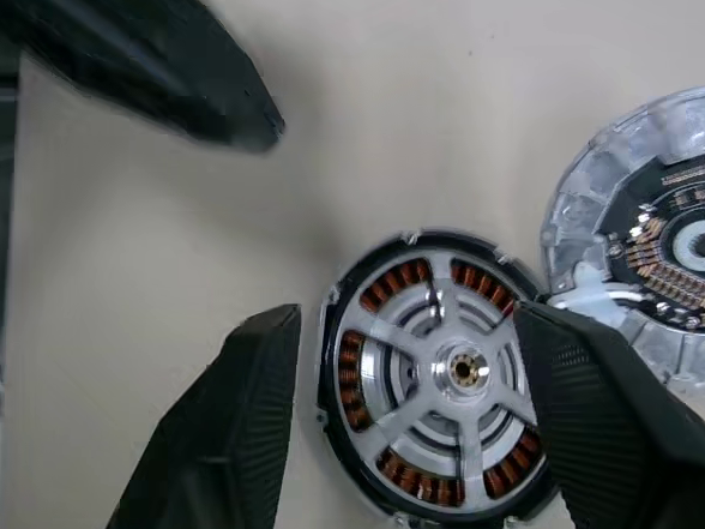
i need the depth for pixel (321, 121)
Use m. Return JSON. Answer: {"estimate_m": 0.194}
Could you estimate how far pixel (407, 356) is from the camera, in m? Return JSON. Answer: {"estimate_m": 0.149}
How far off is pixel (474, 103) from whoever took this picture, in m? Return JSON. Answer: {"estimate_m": 0.221}
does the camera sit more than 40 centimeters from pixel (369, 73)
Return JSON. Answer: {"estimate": false}
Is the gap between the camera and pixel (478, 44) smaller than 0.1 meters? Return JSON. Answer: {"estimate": false}
